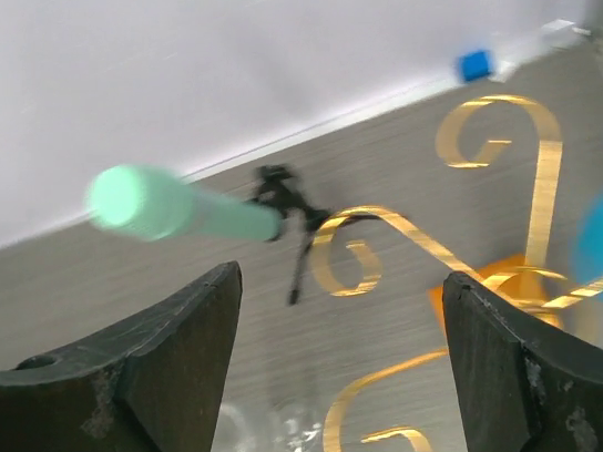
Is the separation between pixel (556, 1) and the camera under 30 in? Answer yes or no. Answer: Yes
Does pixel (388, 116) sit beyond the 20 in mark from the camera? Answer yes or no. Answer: Yes
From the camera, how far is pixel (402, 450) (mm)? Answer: About 540 mm
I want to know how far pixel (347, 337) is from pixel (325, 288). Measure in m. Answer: About 0.071 m
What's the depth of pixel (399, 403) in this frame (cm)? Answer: About 55.7 cm
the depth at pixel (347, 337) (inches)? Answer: About 23.9 in
